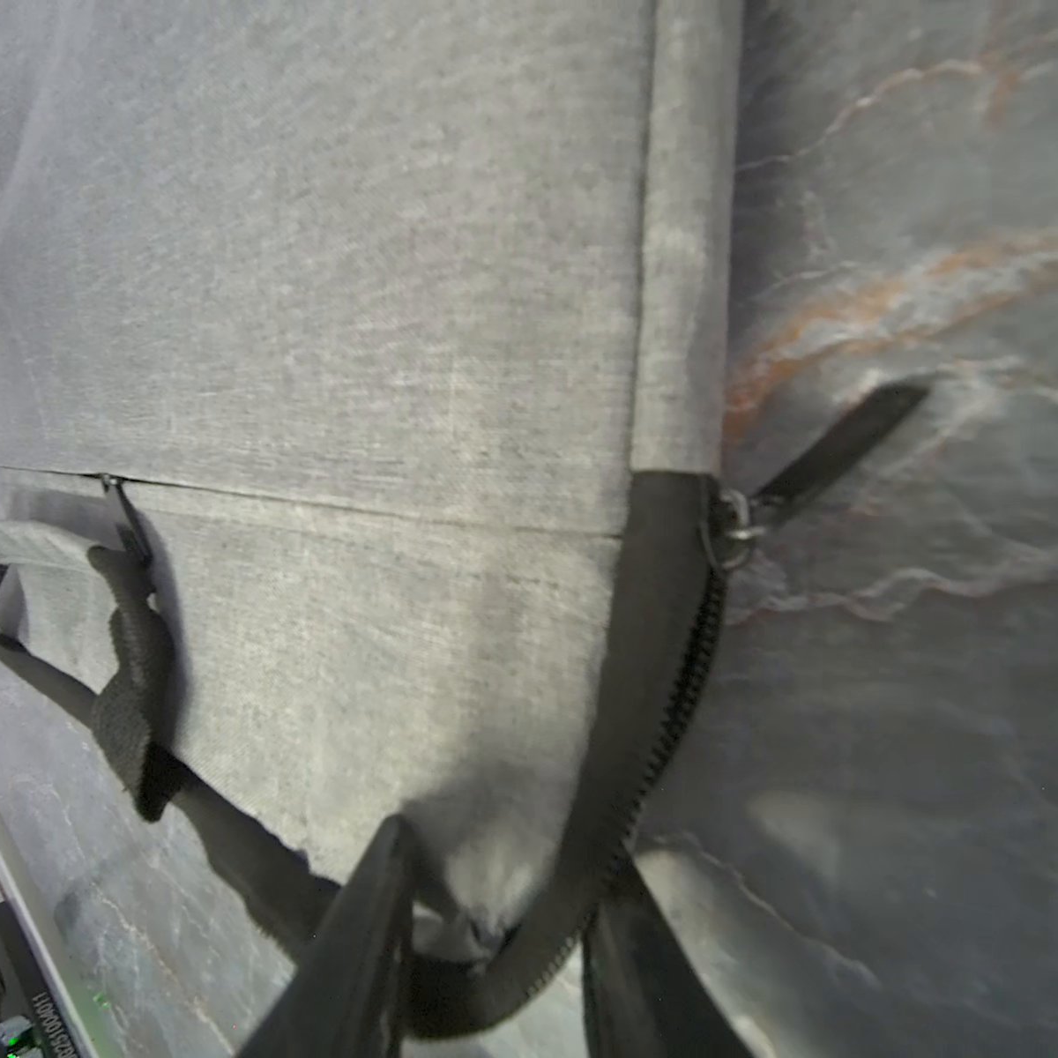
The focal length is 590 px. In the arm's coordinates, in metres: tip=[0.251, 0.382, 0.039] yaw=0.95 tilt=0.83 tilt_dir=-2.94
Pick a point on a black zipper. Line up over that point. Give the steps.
Black zipper: pixel (683, 698)
Spot straight below the gripper: (498, 853)
Offset right in the picture ≈ 0.026 m
Offset up in the picture ≈ 0.025 m
Picture right, in the arm's axes = (cos(yaw), sin(yaw)) = (cos(0.95), sin(0.95)) = (0.582, 0.813)
Picture up, in the arm's axes = (-sin(yaw), cos(yaw)) = (-0.813, 0.582)
Move = offset right · picture right + offset up · picture up = 0.026 · (0.582, 0.813) + 0.025 · (-0.813, 0.582) = (-0.005, 0.036) m
New position = tip + move = (0.251, 0.382) + (-0.005, 0.036) = (0.246, 0.418) m
Distance to move = √((-0.005)² + 0.036²) = 0.036 m
Already lined up (within 0.02 m)? 0.036 ≥ 0.02, so no
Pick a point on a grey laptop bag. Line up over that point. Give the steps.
Grey laptop bag: pixel (326, 368)
Spot straight below the gripper: (498, 853)
Offset right in the picture ≈ -0.023 m
Offset up in the picture ≈ 0.076 m
Picture right, in the arm's axes = (cos(yaw), sin(yaw)) = (cos(0.95), sin(0.95)) = (0.582, 0.813)
Picture up, in the arm's axes = (-sin(yaw), cos(yaw)) = (-0.813, 0.582)
Move = offset right · picture right + offset up · picture up = -0.023 · (0.582, 0.813) + 0.076 · (-0.813, 0.582) = (-0.075, 0.026) m
New position = tip + move = (0.251, 0.382) + (-0.075, 0.026) = (0.176, 0.408) m
Distance to move = √((-0.075)² + 0.026²) = 0.079 m
Already lined up (within 0.02 m)? 0.079 ≥ 0.02, so no
